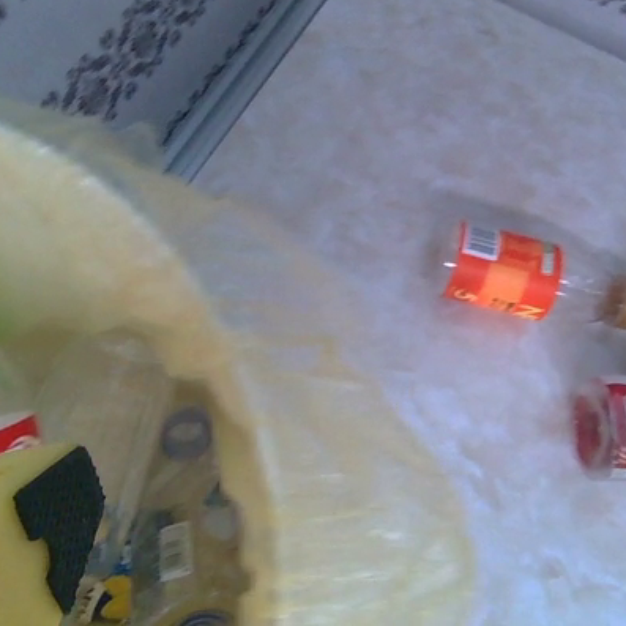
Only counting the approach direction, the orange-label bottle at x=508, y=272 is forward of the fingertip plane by 31.1 cm.
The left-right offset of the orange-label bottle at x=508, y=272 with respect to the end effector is 7.3 cm to the right.
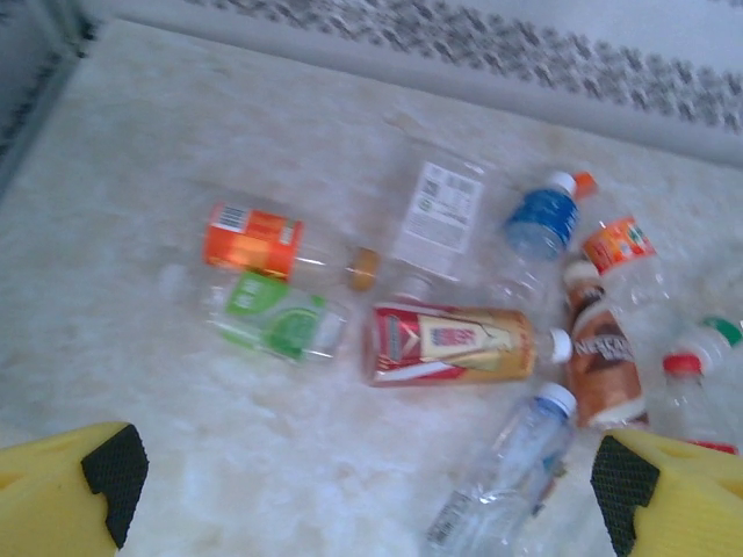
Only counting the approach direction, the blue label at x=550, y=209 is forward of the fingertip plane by 35.7 cm.
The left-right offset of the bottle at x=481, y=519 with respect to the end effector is 9.7 cm to the right.
